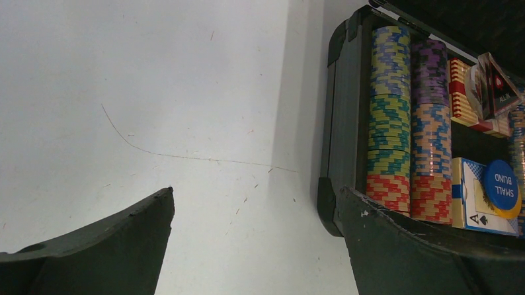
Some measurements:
Q: which way to nudge the arm for the blue round button near 500,180, left or right
A: right
Q: Distance from the jaw tips to the blue round button near 500,180 along the approach axis?
A: roughly 7.7 centimetres
